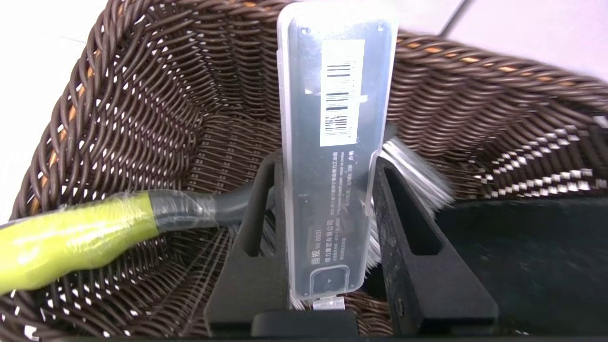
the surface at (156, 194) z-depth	143 millimeters.
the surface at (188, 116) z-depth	231 millimeters.
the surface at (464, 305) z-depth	84 millimeters.
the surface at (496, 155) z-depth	235 millimeters.
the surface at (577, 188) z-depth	184 millimeters.
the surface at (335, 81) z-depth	127 millimeters.
